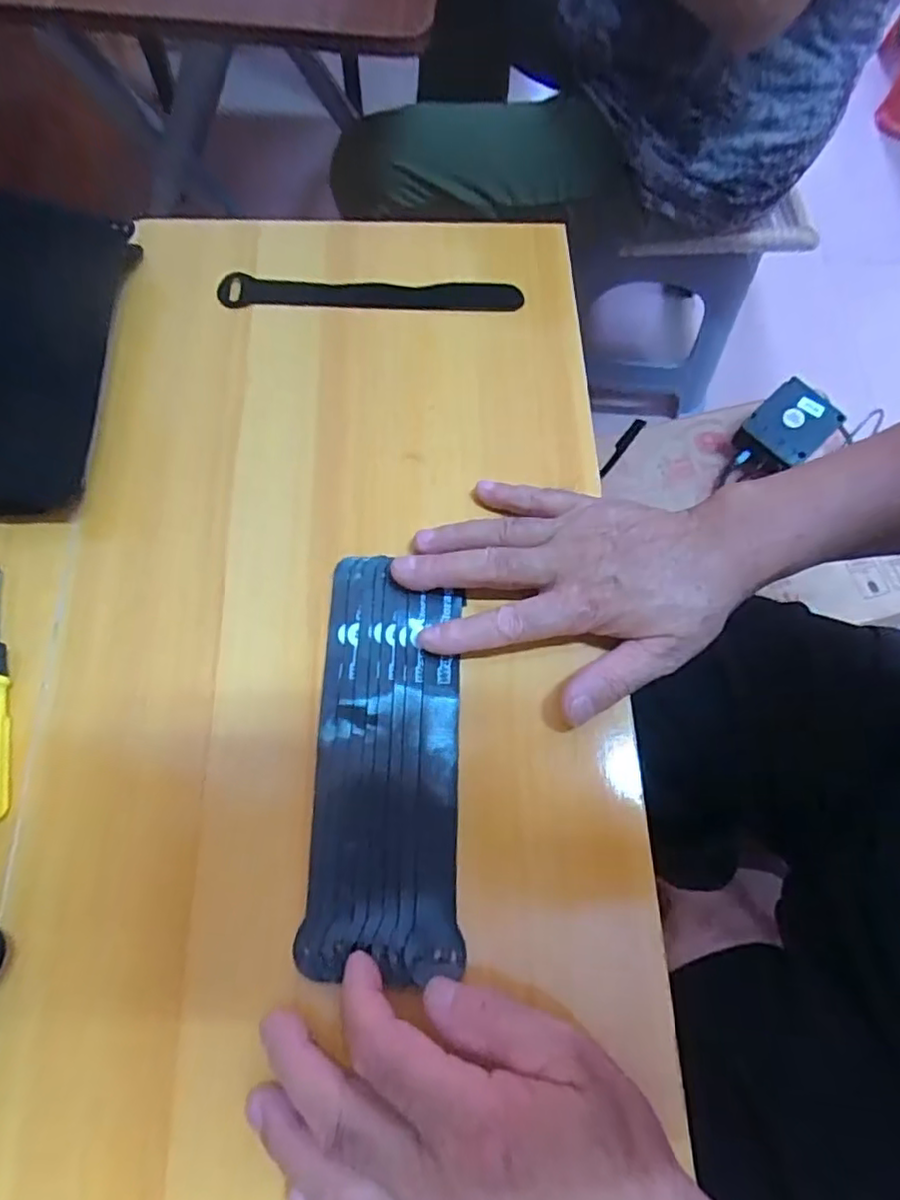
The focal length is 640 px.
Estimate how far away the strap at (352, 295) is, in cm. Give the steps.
Edge pixels: (216, 289), (524, 295)
Physical size ~ 20.1 cm
Size in pixels = sqrt((524 - 216)**2 + (295 - 289)**2) = 308 px
Distance from the camera = focal length * physical size / size in pixels = 640 * 20.1 / 308 = 41.8 cm
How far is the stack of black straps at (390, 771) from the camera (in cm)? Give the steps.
Edge pixels: (384, 555), (384, 982)
Physical size ~ 21.2 cm
Size in pixels = 982 - 555 = 427 px
Distance from the camera = focal length * physical size / size in pixels = 640 * 21.2 / 427 = 31.8 cm
